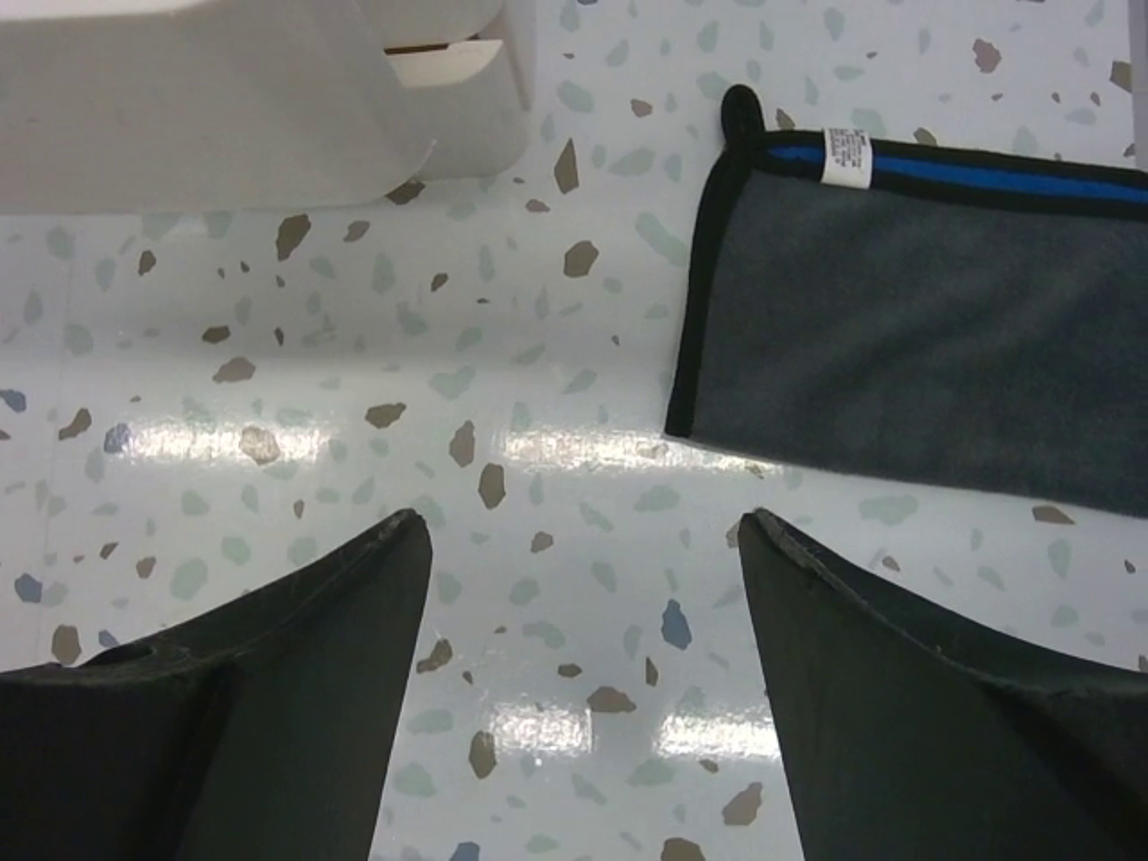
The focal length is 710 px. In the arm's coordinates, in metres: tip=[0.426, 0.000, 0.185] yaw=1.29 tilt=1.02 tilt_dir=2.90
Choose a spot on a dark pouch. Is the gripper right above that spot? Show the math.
Dark pouch: pixel (939, 323)
Where the gripper would land: (610, 536)
Offset right in the image ≈ 0.146 m
Offset up in the image ≈ 0.092 m
Image right, in the arm's axes = (cos(yaw), sin(yaw)) = (cos(1.29), sin(1.29)) = (0.277, 0.961)
Image up, in the arm's axes = (-sin(yaw), cos(yaw)) = (-0.961, 0.277)
Move = offset right × image right + offset up × image up = 0.146 × (0.277, 0.961) + 0.092 × (-0.961, 0.277) = (-0.048, 0.166) m
Target = tip + move = (0.426, 0.000) + (-0.048, 0.166) = (0.378, 0.166) m
Distance to move = √((-0.048)² + 0.166²) = 0.173 m
Lined up (within 0.02 m)? 0.173 ≥ 0.02, so no
